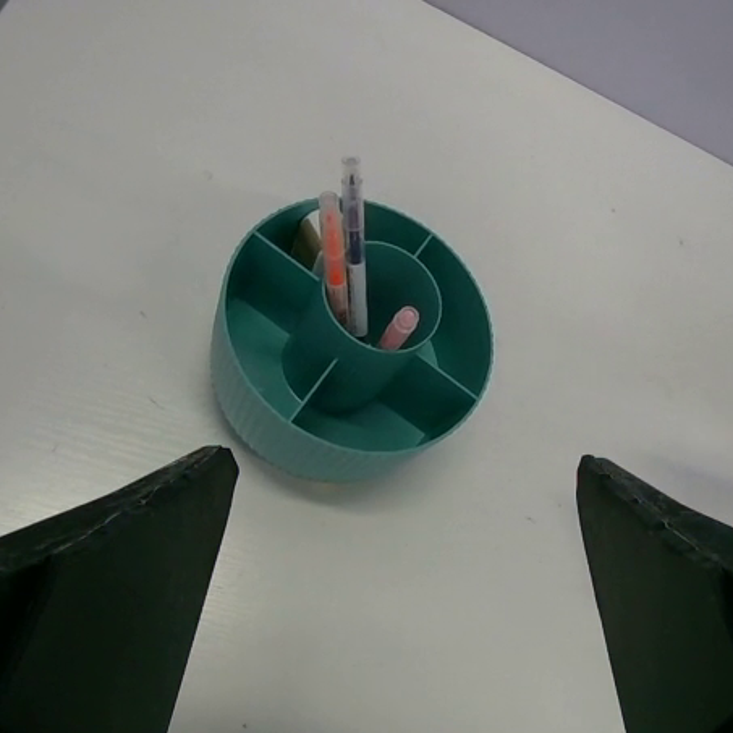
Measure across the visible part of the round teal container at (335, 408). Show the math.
Actual span ~ 15.0 cm
Opposite edges: (214, 334), (490, 349)
Apparent span = sqrt((490 - 214)**2 + (349 - 334)**2) = 276 px
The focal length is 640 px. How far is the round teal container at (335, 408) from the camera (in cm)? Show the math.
Distance = focal length * actual span / apparent span = 640 * 15.0 / 276 = 34.8 cm
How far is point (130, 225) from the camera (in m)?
0.40
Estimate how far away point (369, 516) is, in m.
0.39
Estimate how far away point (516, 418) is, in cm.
46.4
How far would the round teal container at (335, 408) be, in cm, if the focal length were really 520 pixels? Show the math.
Distance = focal length * actual span / apparent span = 520 * 15.0 / 276 = 28.3 cm
